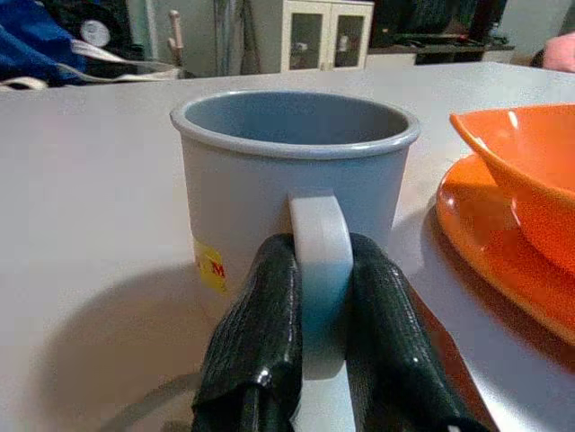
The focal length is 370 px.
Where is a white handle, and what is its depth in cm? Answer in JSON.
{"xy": [324, 256], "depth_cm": 7.4}
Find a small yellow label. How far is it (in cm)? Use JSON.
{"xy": [208, 258], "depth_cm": 13.2}
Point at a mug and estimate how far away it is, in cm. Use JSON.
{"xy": [306, 164], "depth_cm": 9.4}
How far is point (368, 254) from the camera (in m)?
0.081
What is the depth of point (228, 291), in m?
0.131
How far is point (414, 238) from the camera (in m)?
0.211
